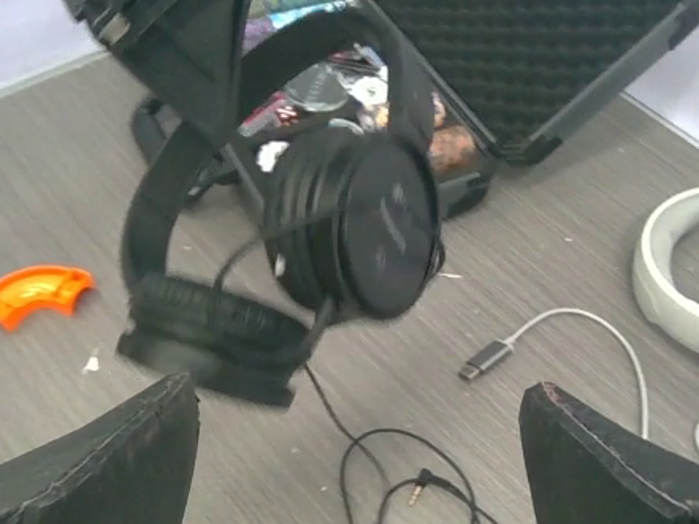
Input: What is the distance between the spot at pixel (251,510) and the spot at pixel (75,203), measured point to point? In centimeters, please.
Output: 31.9 centimeters
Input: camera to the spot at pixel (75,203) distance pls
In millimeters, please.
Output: 610 millimeters
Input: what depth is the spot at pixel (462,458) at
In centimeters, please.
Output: 48.6 centimeters
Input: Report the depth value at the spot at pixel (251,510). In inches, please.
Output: 17.9 inches
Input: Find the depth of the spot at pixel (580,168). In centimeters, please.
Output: 67.7 centimeters
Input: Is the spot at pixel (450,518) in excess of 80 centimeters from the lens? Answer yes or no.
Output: no
